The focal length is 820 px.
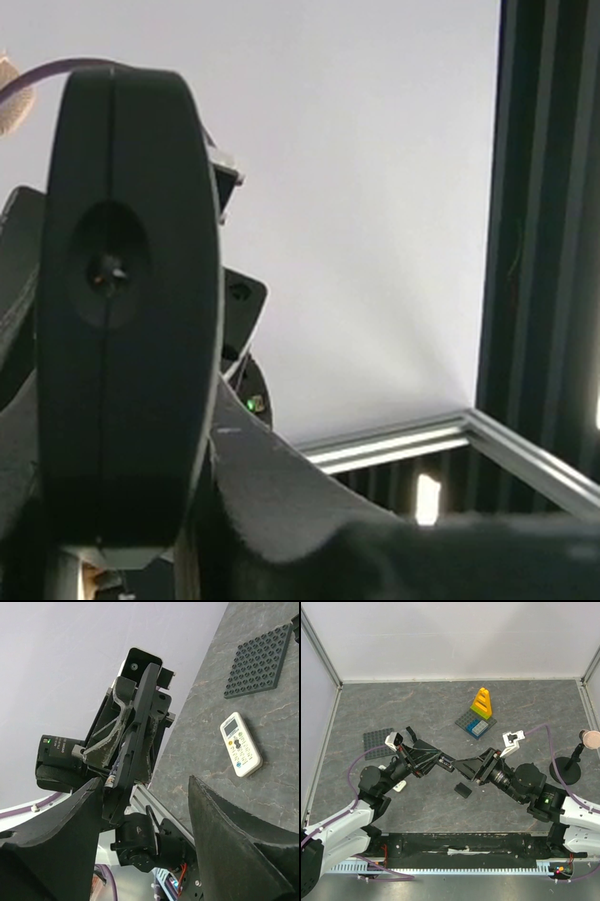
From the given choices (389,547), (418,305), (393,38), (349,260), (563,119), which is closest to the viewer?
(389,547)

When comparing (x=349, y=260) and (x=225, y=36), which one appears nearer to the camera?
(x=225, y=36)

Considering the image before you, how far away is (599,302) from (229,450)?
100.59 inches

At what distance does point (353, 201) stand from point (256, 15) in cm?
23.9

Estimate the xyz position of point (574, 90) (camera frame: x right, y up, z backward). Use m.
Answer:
(0.748, 0.590, -2.441)

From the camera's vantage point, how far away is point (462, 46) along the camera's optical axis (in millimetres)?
962

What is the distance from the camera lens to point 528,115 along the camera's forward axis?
8.246 feet

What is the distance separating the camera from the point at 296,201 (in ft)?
3.022

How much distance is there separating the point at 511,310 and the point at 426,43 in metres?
1.806

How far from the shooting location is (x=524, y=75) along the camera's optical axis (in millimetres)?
2501

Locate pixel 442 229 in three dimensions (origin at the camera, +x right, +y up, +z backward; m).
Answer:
(0.164, 0.085, -1.028)

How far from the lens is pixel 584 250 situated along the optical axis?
2.481 metres

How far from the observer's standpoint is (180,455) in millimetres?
78

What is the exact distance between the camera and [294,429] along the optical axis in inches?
39.81

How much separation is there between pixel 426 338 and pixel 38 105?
556mm

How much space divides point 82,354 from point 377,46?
88.8cm

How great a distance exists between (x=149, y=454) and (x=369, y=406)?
0.989 metres

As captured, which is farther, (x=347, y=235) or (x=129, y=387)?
(x=347, y=235)

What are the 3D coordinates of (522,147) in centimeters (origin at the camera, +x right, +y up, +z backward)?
(63.2, 44.9, -253.8)

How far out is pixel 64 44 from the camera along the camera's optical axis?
2.461 ft

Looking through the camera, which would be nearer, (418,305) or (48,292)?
(48,292)

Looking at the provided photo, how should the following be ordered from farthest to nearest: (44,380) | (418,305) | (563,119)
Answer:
(563,119) → (418,305) → (44,380)

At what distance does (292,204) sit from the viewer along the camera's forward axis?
3.016ft
